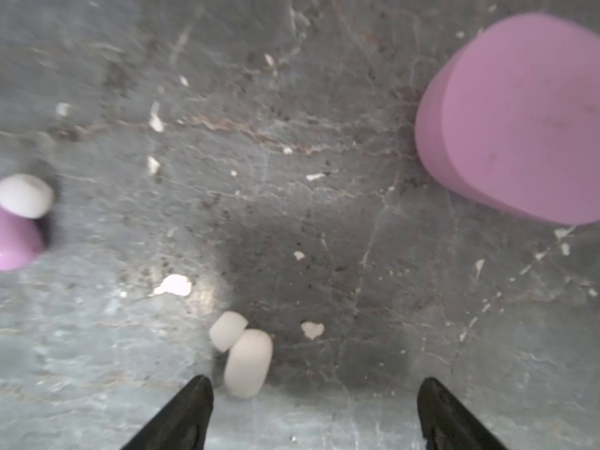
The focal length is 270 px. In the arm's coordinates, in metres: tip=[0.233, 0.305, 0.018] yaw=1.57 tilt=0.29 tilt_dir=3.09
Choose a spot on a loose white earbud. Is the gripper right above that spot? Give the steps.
Loose white earbud: at (248, 361)
Going straight down, the gripper lands at: (314, 373)
Gap right in the picture ≈ -0.022 m
Gap up in the picture ≈ 0.011 m
Picture right, in the arm's axes = (cos(yaw), sin(yaw)) = (cos(1.57), sin(1.57)) = (0.001, 1.000)
Picture up, in the arm's axes = (-sin(yaw), cos(yaw)) = (-1.000, 0.001)
Move = gap right × picture right + gap up × picture up = -0.022 × (0.001, 1.000) + 0.011 × (-1.000, 0.001) = (-0.011, -0.022) m
Target = tip + move = (0.233, 0.305) + (-0.011, -0.022) = (0.222, 0.283) m
Distance to move = √((-0.011)² + (-0.022)²) = 0.025 m
Lined up (within 0.02 m)? 0.025 ≥ 0.02, so no
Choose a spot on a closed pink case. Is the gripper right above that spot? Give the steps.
Closed pink case: at (541, 119)
Going straight down, the gripper lands at: (314, 373)
Gap right in the picture ≈ 0.056 m
Gap up in the picture ≈ 0.081 m
Picture right, in the arm's axes = (cos(yaw), sin(yaw)) = (cos(1.57), sin(1.57)) = (0.001, 1.000)
Picture up, in the arm's axes = (-sin(yaw), cos(yaw)) = (-1.000, 0.001)
Move = gap right × picture right + gap up × picture up = 0.056 × (0.001, 1.000) + 0.081 × (-1.000, 0.001) = (-0.081, 0.056) m
Target = tip + move = (0.233, 0.305) + (-0.081, 0.056) = (0.152, 0.361) m
Distance to move = √((-0.081)² + 0.056²) = 0.098 m
Lined up (within 0.02 m)? 0.098 ≥ 0.02, so no
